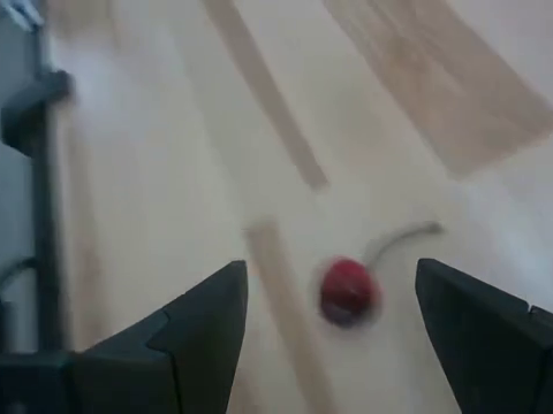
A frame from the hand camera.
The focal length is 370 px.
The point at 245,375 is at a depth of 13.5 centimetres.
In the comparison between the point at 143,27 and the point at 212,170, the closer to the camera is the point at 212,170.
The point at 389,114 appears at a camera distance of 15.6 centimetres.
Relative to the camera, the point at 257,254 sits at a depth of 15.2 centimetres.
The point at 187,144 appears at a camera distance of 18.6 centimetres.
